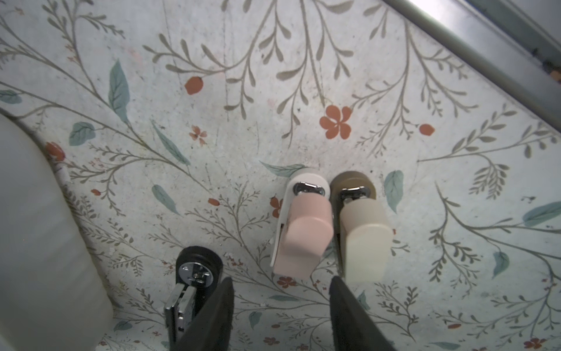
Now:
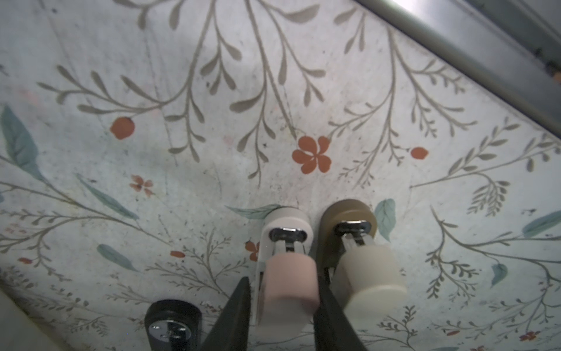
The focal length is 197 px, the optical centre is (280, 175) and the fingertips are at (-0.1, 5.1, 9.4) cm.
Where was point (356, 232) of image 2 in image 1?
[357, 197]
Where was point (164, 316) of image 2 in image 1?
[193, 259]
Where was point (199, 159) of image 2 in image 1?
[245, 117]
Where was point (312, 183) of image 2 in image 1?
[333, 148]
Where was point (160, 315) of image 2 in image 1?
[190, 257]
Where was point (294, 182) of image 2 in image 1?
[318, 145]
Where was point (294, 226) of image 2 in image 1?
[315, 182]
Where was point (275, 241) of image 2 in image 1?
[297, 193]
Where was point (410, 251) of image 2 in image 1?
[415, 226]
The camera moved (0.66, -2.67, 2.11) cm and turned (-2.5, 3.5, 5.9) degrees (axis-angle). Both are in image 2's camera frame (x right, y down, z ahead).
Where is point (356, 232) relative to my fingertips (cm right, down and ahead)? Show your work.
In image 1: (357, 197)
Lens distortion: small
With the camera's turn undone = (357, 197) rotated by (2.5, -3.5, -5.9) degrees = (345, 181)
Disparity in y = 181 - 232 = -51 px
Pixels from centre = 181 - 175 = 6 px
Depth = (focal length * move down - pixels from centre * move ahead) / disparity = (197 * (-2.67) - 6 * 2.11) / (-51) = (-525.99 - 12.66) / (-51) = -538.65 / (-51) = 10.6 cm
Right of the camera ~ 4.1 cm
Down from the camera ~ 2.9 cm
Offset = (right, down, depth) - fingertips = (4.1, 2.9, 10.6) - (-0.1, 5.1, 9.4) = (4.2, -2.2, 1.2) cm
If I closed now, would that point be between the fingertips? no
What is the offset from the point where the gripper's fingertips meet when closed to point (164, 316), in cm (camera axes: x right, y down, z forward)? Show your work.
In image 1: (193, 259)
Lens distortion: small
With the camera's turn undone = (193, 259) rotated by (2.5, -3.5, -5.9) degrees = (189, 260)
Disparity in y = 260 - 316 = -56 px
Pixels from centre = 260 - 175 = 85 px
Depth = (focal length * move down - pixels from centre * move ahead) / disparity = (197 * (-2.67) - 85 * 2.11) / (-56) = (-525.99 - 179.35) / (-56) = -705.34 / (-56) = 12.6 cm
Right of the camera ~ -7.5 cm
Down from the camera ~ 8.4 cm
Offset = (right, down, depth) - fingertips = (-7.5, 8.4, 12.6) - (-0.1, 5.1, 9.4) = (-7.4, 3.3, 3.2) cm
If I closed now, would that point be between the fingertips? no
